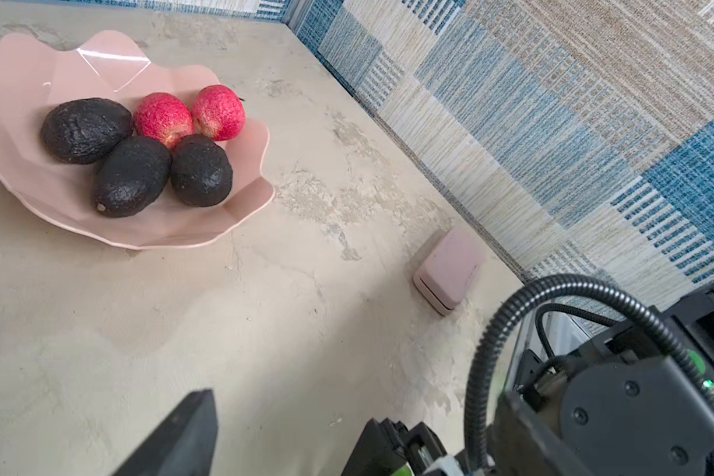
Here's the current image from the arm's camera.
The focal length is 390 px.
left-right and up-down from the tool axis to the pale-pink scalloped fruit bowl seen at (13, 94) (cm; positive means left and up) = 27.9, 0.7
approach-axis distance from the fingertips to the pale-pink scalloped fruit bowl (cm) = 26.9
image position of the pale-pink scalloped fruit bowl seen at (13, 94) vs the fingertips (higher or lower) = higher
